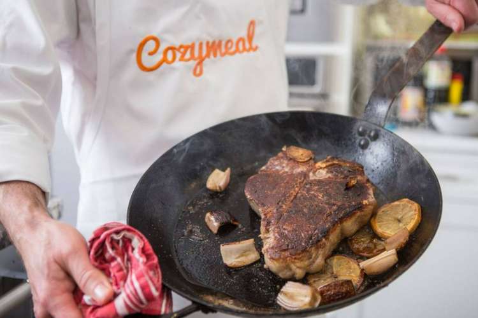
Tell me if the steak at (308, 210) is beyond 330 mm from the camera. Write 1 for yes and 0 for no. 1
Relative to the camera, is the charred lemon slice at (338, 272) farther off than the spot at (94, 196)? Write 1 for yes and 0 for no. 0
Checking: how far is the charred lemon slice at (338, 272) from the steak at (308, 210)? 81 mm
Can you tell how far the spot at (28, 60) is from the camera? 730 mm
